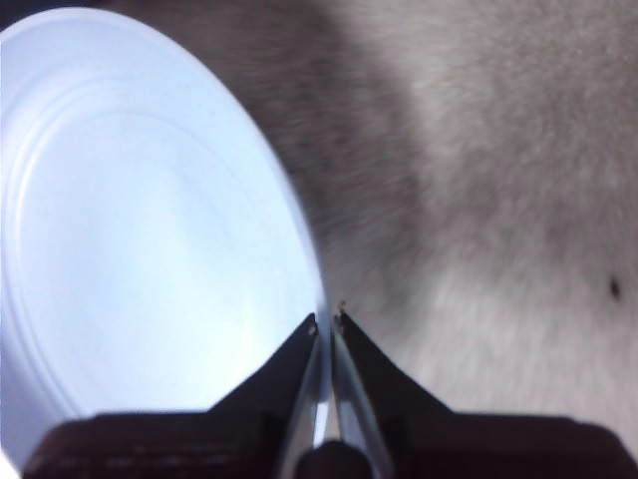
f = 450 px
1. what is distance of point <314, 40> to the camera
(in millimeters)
158 millimeters
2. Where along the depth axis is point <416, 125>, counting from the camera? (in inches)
5.7 inches
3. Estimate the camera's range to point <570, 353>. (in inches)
5.4 inches
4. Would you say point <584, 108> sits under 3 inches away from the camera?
no
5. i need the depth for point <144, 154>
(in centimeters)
17.0 centimeters
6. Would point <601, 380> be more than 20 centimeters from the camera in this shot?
no
